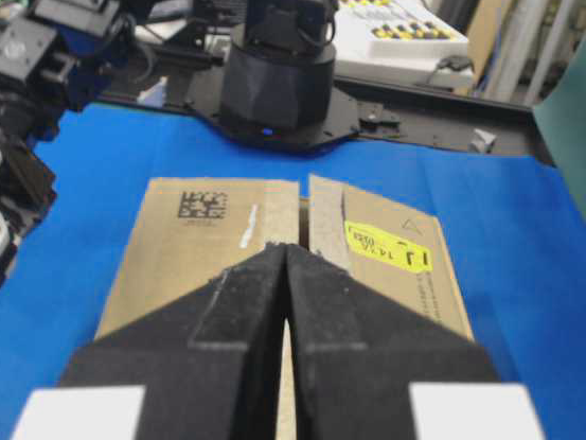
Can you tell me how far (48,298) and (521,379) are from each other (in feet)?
1.192

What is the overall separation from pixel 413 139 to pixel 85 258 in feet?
1.441

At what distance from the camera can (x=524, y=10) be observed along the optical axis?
9.482ft

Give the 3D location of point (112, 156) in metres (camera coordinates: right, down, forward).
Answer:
(-0.186, -0.066, 0.714)

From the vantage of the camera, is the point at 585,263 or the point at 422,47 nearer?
the point at 585,263

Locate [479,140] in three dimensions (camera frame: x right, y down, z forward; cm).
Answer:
(22.8, -9.7, 84.3)

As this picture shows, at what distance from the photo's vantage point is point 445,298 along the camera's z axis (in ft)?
1.359

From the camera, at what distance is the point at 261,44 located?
0.740 meters

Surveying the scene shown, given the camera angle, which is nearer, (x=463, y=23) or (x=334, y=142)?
(x=334, y=142)

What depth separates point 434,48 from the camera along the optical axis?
1.201 metres

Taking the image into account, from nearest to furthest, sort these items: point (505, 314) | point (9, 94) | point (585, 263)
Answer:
point (9, 94), point (505, 314), point (585, 263)

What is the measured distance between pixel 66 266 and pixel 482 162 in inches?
18.64

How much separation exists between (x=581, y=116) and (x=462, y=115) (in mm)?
161

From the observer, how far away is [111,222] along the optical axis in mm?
616

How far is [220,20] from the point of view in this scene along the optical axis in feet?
3.361

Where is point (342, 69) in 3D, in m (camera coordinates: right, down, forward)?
(0.082, -0.247, 1.139)

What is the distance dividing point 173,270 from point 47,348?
0.465 ft

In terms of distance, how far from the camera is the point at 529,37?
2.937m

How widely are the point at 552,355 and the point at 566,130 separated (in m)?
0.383

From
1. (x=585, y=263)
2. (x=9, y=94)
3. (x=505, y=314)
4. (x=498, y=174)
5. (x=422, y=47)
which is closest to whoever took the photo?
(x=9, y=94)

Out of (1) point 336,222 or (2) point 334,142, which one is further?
(2) point 334,142

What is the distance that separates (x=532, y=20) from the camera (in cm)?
289.6

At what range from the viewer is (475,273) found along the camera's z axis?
24.48 inches
